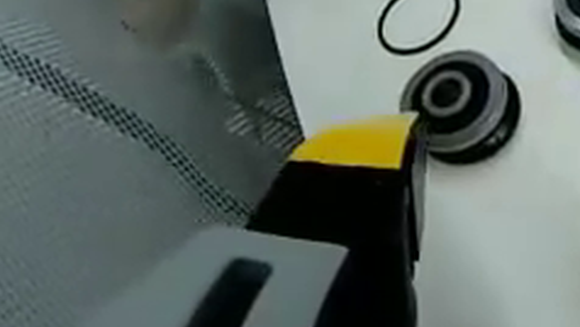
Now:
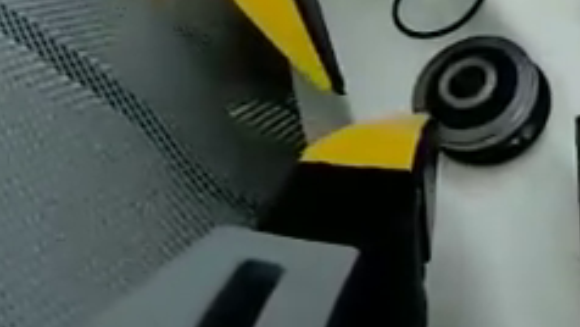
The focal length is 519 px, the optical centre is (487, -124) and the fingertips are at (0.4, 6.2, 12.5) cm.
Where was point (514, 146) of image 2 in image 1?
[490, 146]
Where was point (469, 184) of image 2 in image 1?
[453, 181]
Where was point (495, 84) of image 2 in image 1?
[470, 93]
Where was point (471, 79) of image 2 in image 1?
[449, 90]
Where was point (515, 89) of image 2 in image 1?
[487, 96]
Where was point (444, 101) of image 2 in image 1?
[427, 110]
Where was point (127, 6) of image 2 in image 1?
[133, 42]
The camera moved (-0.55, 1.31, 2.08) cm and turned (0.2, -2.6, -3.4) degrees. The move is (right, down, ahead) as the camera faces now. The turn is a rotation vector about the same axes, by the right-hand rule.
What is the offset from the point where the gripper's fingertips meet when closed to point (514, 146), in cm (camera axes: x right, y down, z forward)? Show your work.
Same point in image 1: (490, 146)
Lens distortion: too large to triangulate
Estimated depth ~ 14.1 cm
Right of the camera ~ 0.8 cm
Down from the camera ~ 8.1 cm
From the fingertips = (right, down, depth) - fingertips = (0.8, 8.1, 14.1) - (0.4, 6.2, 12.5) = (0.4, 1.9, 1.6) cm
Between the fingers? no
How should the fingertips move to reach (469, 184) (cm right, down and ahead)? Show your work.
Same point in image 1: (453, 181)
Lens distortion: too large to triangulate
Estimated depth ~ 14.2 cm
Right of the camera ~ -0.6 cm
Down from the camera ~ 9.6 cm
From the fingertips = (right, down, depth) - fingertips = (-0.6, 9.6, 14.2) - (0.4, 6.2, 12.5) = (-1.0, 3.4, 1.7) cm
Between the fingers? no
